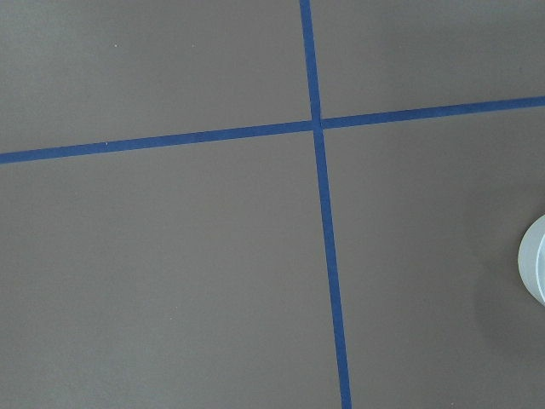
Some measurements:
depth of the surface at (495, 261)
Approximately 40.2 centimeters.
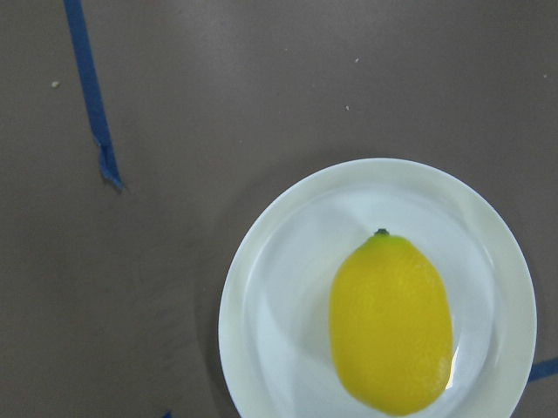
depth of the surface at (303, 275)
Approximately 25.5 centimeters.
